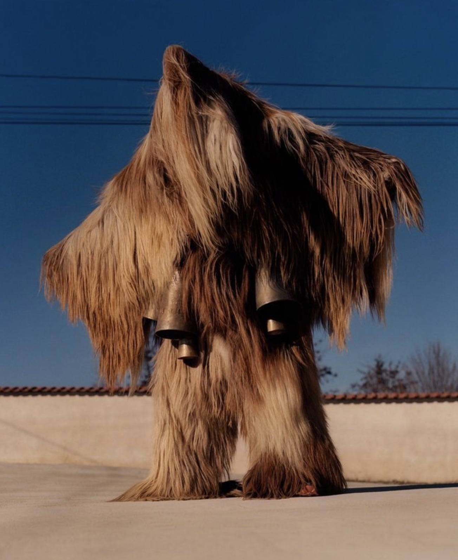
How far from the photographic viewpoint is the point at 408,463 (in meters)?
12.1

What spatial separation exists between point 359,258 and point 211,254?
0.77m

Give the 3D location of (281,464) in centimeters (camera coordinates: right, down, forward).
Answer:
(25, 87, 369)

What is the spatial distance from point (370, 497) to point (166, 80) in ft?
6.81

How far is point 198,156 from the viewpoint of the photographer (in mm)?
3496

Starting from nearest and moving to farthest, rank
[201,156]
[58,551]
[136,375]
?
[58,551] < [201,156] < [136,375]

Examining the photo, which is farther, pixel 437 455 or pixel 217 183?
pixel 437 455

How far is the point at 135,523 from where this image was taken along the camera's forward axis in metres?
2.46

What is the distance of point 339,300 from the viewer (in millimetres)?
3965

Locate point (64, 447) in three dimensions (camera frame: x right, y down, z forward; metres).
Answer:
(-2.61, 2.65, 12.40)

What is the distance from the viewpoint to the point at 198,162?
3488mm

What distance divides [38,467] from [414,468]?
5716 millimetres

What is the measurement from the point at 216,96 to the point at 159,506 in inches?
72.5

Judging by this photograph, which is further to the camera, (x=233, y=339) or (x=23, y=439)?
(x=23, y=439)

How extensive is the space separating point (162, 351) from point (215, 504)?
3.37 ft

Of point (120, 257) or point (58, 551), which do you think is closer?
point (58, 551)

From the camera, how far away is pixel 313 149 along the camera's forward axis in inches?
156

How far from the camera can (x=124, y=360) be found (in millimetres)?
4219

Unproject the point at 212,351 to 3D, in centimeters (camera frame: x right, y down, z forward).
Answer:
(-8, 35, 385)

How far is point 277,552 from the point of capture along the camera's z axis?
1982mm

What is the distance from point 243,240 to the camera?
372 cm

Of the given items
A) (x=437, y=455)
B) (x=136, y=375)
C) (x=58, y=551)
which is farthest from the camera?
(x=437, y=455)

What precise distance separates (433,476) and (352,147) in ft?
30.2
